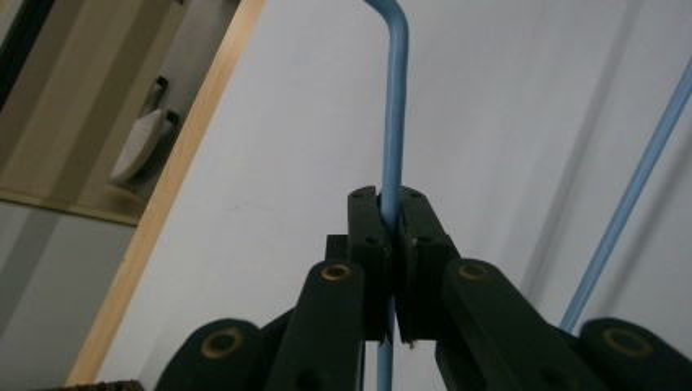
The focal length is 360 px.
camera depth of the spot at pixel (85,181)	115.6cm
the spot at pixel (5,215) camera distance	100.2cm
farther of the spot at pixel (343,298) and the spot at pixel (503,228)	the spot at pixel (503,228)
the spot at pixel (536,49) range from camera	18.2cm
